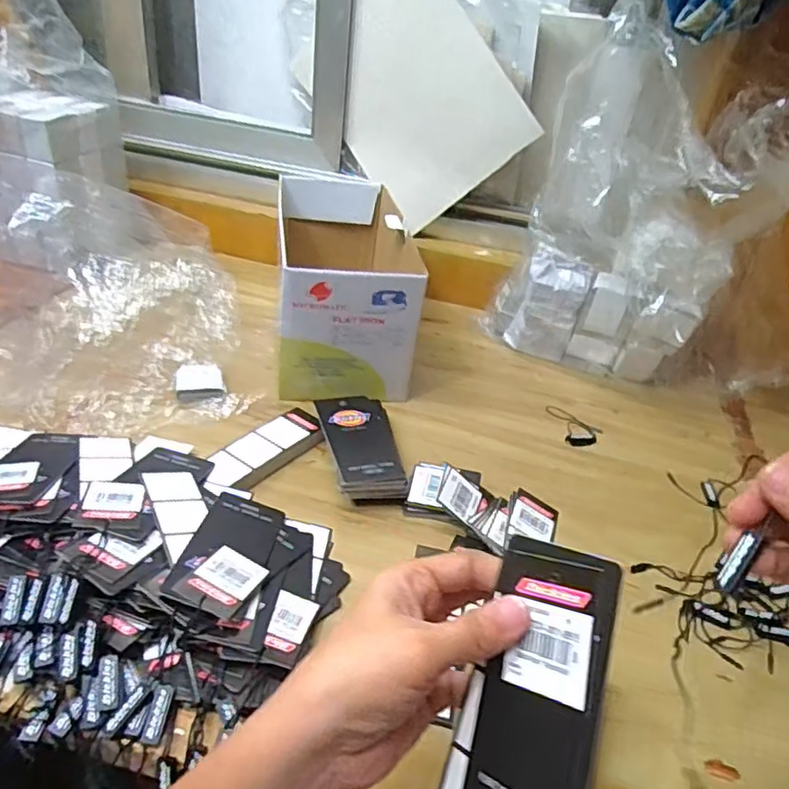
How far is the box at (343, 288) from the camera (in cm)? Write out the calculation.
Opposite edges: (352, 177), (352, 396)
Physical size: about 23.7 cm
Size in pixels = 396 - 177 = 219 px
Focal length: about 610 px
Distance from the camera = focal length * physical size / size in pixels = 610 * 23.7 / 219 = 66.0 cm
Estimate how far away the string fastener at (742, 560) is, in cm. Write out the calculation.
Opposite edges: (759, 527), (722, 592)
Physical size: about 3.0 cm
Size in pixels = sqrt((759 - 722)^2 + (592 - 527)^2) = 75 px
Distance from the camera = focal length * physical size / size in pixels = 610 * 3.0 / 75 = 24.4 cm
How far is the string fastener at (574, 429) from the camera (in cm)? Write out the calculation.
Opposite edges: (545, 411), (597, 439)
Physical size: about 5.8 cm
Size in pixels = sqrt((597 - 545)^2 + (439 - 411)^2) = 59 px
Distance from the camera = focal length * physical size / size in pixels = 610 * 5.8 / 59 = 60.0 cm
